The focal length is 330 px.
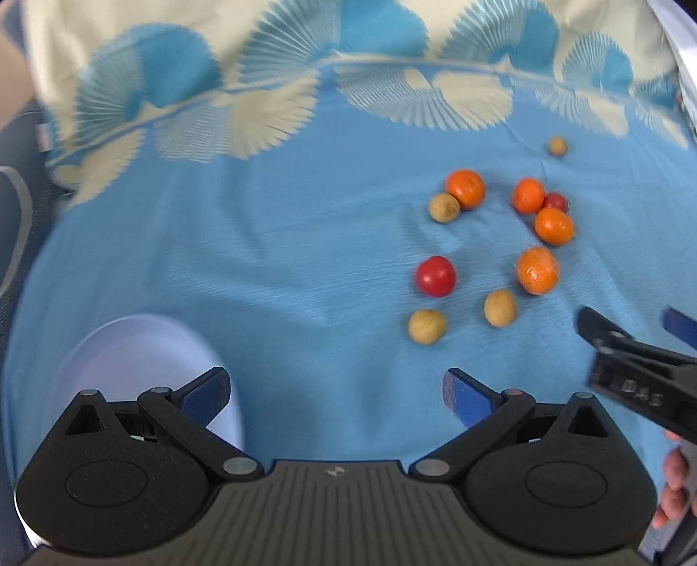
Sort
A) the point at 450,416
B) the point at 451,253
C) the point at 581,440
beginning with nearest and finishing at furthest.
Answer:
the point at 581,440
the point at 450,416
the point at 451,253

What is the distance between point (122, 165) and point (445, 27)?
1.657ft

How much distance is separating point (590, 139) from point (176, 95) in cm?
62.4

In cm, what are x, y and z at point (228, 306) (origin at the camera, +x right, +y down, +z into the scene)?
(-9.7, 1.9, 25.3)

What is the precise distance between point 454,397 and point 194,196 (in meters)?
0.314

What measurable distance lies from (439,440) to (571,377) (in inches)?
4.66

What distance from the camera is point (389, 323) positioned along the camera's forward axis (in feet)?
0.784

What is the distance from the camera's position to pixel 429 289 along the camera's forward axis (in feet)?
0.791

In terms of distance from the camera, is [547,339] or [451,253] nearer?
[547,339]

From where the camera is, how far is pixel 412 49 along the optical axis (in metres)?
0.366

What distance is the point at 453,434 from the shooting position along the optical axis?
0.634ft

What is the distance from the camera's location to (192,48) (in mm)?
339

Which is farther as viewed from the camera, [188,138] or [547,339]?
[188,138]

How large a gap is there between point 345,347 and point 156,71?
1.546 ft

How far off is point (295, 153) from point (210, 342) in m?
0.226

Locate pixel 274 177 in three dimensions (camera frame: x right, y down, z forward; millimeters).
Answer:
(-77, -111, 327)

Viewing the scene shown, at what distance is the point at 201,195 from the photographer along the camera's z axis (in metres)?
0.314

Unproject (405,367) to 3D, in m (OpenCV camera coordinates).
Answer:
(0.040, 0.059, 0.221)

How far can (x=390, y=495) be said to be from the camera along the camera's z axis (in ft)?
0.168

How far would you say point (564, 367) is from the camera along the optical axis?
0.209m

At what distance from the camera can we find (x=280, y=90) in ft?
1.278

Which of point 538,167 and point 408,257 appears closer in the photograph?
point 408,257

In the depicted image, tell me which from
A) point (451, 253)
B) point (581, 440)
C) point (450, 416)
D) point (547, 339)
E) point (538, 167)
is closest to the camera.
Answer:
point (581, 440)
